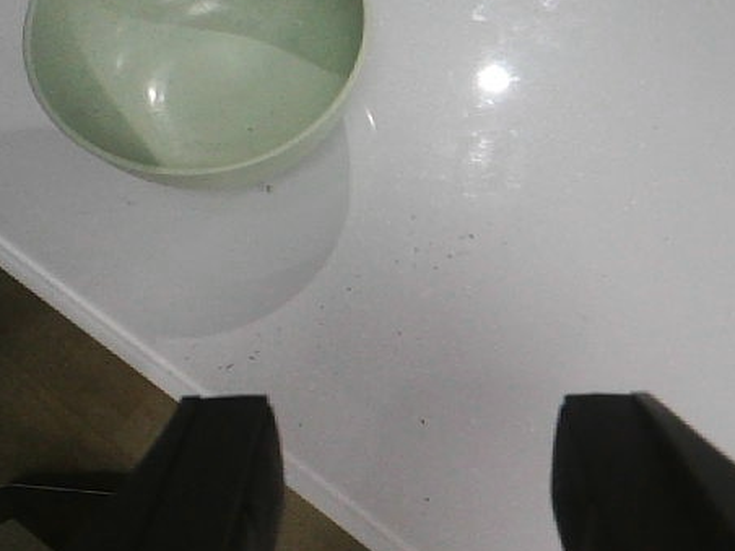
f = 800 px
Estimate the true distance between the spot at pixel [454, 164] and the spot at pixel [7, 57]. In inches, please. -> About 8.4 inches.
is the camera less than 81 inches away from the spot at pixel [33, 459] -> Yep.
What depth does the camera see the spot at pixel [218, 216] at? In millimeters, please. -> About 349 millimeters.
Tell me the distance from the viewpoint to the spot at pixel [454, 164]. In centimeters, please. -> About 35.4 centimeters.
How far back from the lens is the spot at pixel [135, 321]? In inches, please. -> About 13.2 inches.
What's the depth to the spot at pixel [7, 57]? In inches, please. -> About 14.8 inches.
